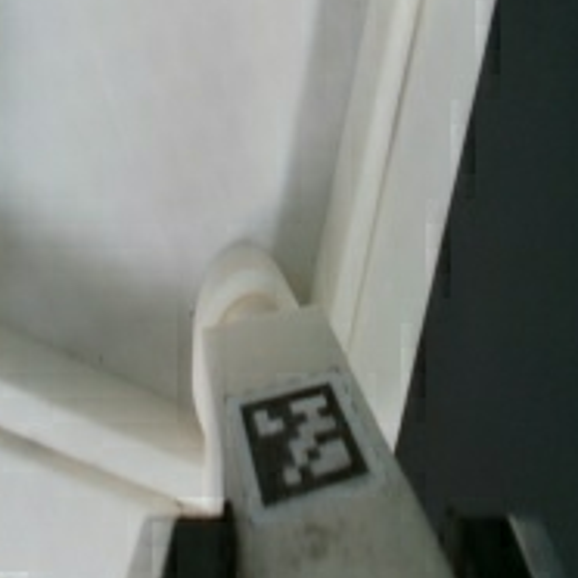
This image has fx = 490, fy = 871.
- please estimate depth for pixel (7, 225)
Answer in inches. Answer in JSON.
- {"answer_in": 5.7}
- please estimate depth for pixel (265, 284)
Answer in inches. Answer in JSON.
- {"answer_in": 5.4}
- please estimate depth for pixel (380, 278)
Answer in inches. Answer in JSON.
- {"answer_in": 5.6}
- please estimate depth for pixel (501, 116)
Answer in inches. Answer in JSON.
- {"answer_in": 6.9}
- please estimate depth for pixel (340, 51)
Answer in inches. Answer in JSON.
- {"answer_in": 6.2}
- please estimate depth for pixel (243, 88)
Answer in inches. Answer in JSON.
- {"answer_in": 6.0}
